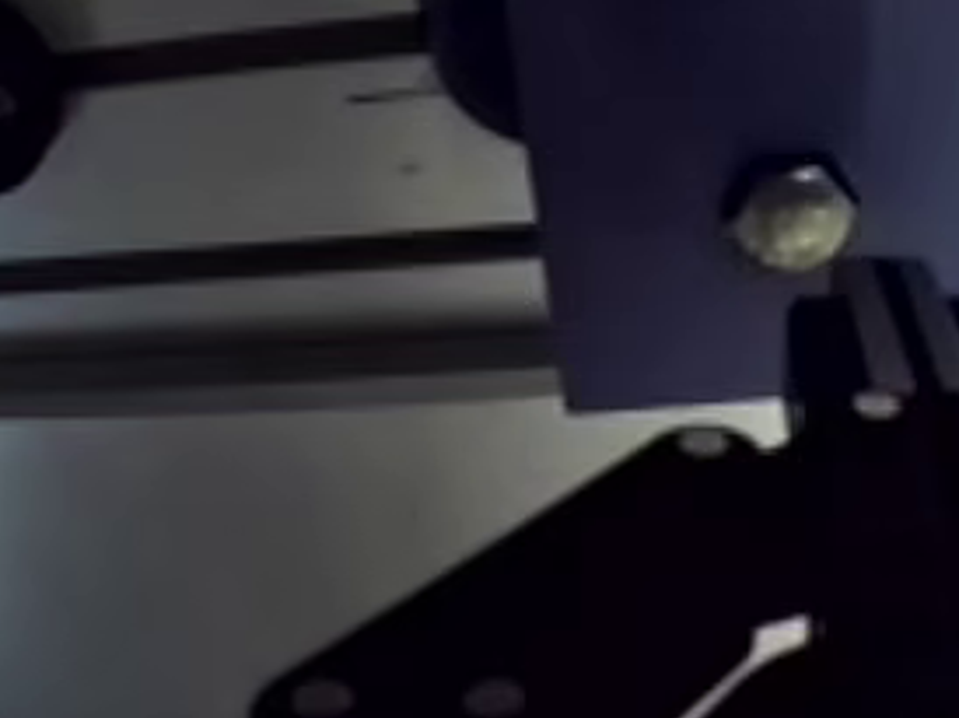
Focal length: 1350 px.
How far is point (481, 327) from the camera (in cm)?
29.7
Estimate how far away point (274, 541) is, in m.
0.315
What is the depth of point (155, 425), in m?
0.293
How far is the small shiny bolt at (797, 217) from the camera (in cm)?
19.3
